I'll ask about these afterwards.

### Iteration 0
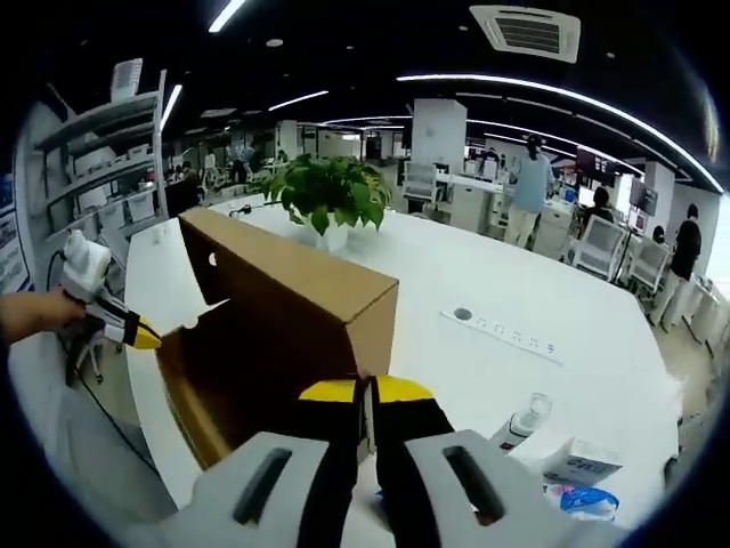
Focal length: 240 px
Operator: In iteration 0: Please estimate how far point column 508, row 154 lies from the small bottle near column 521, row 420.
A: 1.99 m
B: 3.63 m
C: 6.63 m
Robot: C
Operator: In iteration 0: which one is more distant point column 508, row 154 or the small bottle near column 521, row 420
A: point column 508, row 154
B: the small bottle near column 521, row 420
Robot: A

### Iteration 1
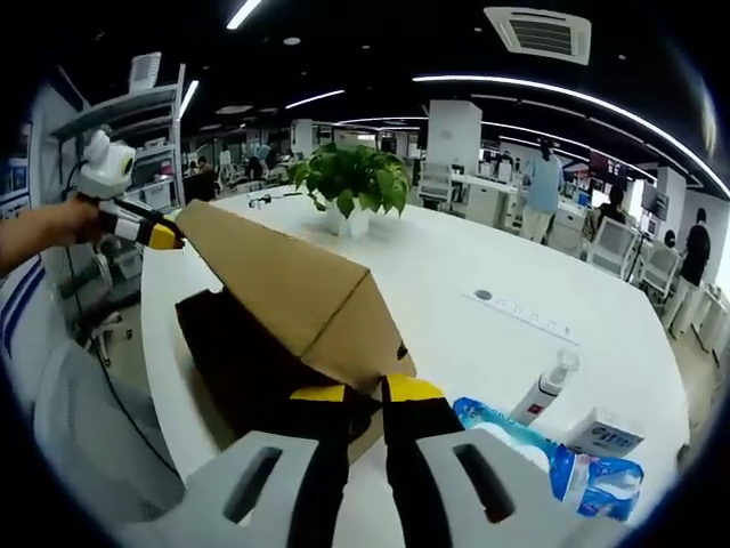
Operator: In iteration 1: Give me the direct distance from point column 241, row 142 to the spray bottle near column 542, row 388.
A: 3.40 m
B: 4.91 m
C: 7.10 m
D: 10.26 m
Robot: C
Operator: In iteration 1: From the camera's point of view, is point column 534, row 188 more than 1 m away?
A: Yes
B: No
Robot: A
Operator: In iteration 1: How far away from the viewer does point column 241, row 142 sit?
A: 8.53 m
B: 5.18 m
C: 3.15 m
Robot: B
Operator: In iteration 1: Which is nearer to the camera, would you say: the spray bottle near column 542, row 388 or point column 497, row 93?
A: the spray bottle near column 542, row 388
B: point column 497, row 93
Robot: A
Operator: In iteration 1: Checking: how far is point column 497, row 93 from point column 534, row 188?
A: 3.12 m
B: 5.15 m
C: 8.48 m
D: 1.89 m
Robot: A
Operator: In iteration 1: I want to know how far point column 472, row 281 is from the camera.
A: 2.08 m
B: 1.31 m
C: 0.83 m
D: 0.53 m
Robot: D
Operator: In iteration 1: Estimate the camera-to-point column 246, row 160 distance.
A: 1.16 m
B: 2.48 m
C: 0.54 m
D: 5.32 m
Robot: D
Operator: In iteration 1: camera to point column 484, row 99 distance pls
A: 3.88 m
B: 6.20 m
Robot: A
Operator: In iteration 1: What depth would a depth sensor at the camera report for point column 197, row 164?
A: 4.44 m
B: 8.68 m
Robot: A
